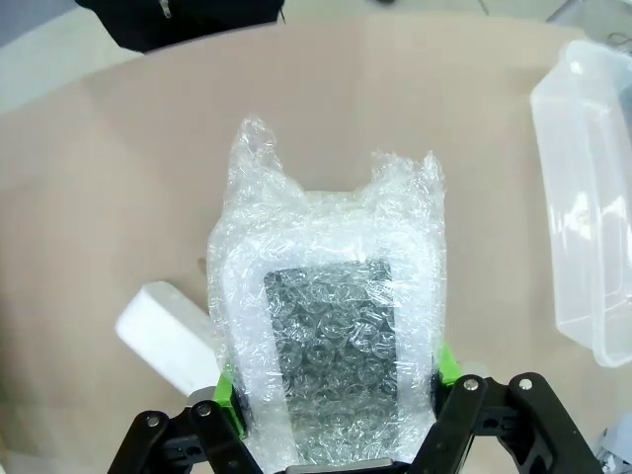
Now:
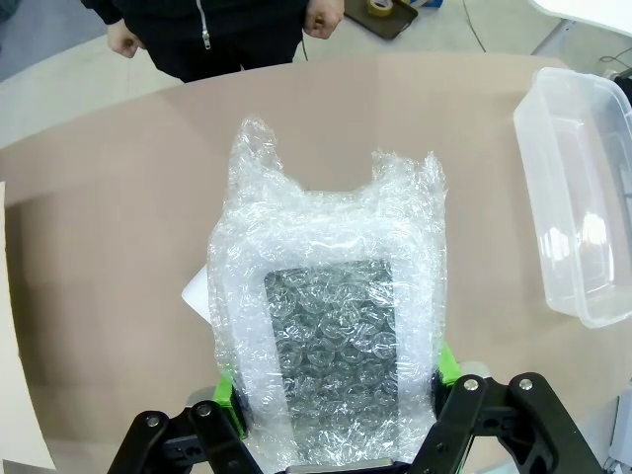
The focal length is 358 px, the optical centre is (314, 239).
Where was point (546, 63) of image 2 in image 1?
[571, 35]
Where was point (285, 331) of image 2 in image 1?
moved
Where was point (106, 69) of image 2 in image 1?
[88, 39]
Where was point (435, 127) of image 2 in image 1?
[435, 107]
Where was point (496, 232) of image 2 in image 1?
[504, 239]
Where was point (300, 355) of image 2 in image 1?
moved
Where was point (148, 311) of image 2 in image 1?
[94, 327]
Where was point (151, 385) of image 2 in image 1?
[103, 406]
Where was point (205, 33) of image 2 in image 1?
[164, 0]
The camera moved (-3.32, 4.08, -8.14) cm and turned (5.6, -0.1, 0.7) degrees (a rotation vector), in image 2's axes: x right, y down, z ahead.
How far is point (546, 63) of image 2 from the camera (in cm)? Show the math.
In image 1: (571, 35)
Lens distortion: too large to triangulate
Depth: about 46.8 cm
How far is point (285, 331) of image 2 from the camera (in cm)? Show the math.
In image 1: it moved, so can't triangulate
Depth: about 10.7 cm
